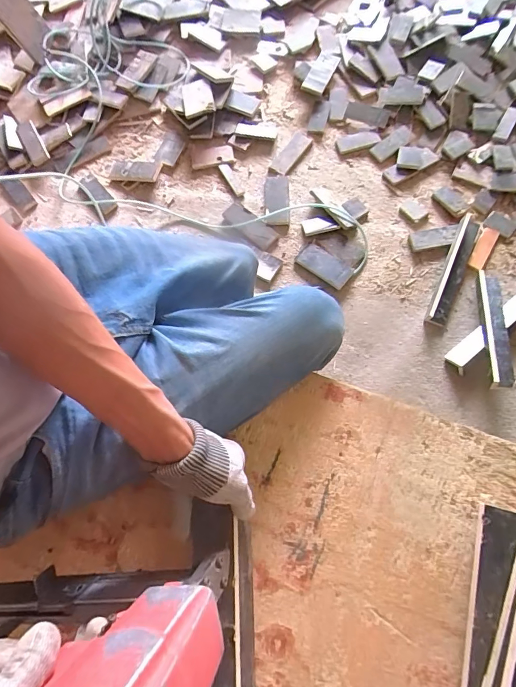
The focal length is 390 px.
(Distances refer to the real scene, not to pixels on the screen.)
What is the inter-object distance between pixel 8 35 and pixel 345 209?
1.602 m

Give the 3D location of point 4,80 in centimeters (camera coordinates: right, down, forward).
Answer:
(-103.4, -107.6, 160.2)

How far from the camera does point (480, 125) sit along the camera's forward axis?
148.2cm

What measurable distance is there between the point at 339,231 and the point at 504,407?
29.41 inches

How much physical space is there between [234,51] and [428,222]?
42.81 inches

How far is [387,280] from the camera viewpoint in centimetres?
129.9

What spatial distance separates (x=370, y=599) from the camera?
1.435 feet

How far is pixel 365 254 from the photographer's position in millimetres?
1324

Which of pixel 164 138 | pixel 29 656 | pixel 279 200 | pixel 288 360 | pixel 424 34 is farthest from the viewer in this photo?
pixel 424 34

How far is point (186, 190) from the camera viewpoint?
4.794ft

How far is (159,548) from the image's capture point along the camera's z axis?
471 mm

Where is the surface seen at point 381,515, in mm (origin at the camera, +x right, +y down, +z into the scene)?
(147, 205, 467)

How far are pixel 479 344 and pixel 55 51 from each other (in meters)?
2.050

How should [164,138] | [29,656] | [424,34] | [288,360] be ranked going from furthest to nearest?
[424,34] → [164,138] → [288,360] → [29,656]

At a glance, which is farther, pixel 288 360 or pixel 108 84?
pixel 108 84

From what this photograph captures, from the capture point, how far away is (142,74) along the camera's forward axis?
166.6cm

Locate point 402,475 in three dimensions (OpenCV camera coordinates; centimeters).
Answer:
(17.8, 16.2, 48.2)

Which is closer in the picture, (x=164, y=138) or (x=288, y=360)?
(x=288, y=360)

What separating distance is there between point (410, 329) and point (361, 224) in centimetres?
40.3

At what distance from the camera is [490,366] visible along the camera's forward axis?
3.767 feet

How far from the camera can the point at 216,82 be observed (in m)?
1.549

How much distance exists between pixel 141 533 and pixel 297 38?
2.122 m

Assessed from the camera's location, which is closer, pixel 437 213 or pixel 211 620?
pixel 211 620
